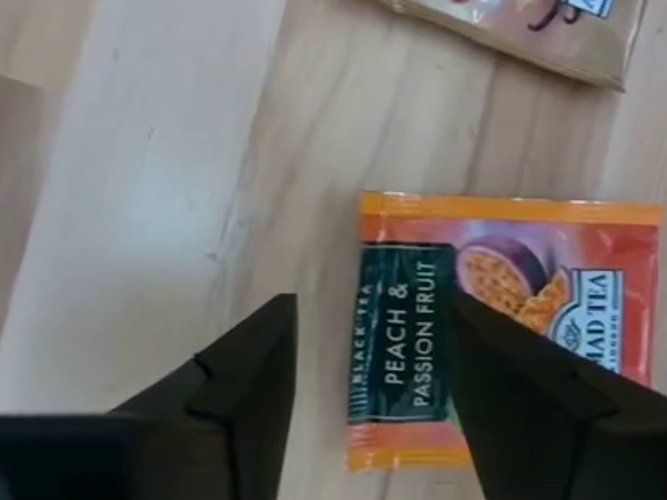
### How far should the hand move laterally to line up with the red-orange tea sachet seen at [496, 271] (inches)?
Maybe 1.2 inches right.

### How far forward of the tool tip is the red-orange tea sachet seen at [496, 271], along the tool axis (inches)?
It's 0.7 inches.

